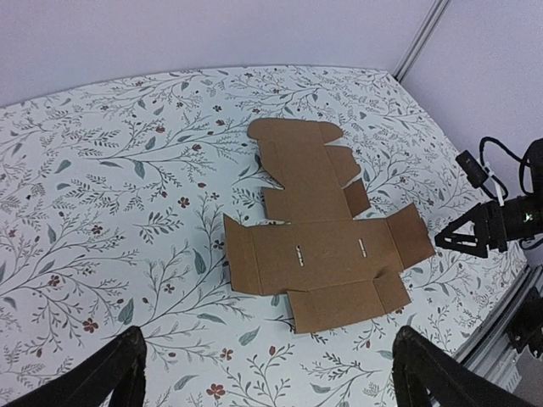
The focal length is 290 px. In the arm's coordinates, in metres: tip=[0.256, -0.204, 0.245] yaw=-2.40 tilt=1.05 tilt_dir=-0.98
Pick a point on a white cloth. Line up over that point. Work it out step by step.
White cloth: at (102, 212)
Going straight down, the gripper lands at: (214, 362)
Gap right in the picture: about -0.172 m
Gap up in the picture: about 0.172 m
Picture right, in the arm's axes = (cos(yaw), sin(yaw)) = (cos(-2.40), sin(-2.40)) = (-0.737, -0.675)
Picture up, in the arm's axes = (-sin(yaw), cos(yaw)) = (0.675, -0.737)
Move = gap right * picture right + gap up * picture up = -0.172 * (-0.737, -0.675) + 0.172 * (0.675, -0.737) = (0.243, -0.011) m
Target = tip + move = (0.256, -0.204) + (0.243, -0.011) = (0.499, -0.215) m
Length of the move = sqrt(0.243^2 + (-0.011)^2) = 0.243 m
Already lined up (within 0.02 m)? 0.243 >= 0.02, so no
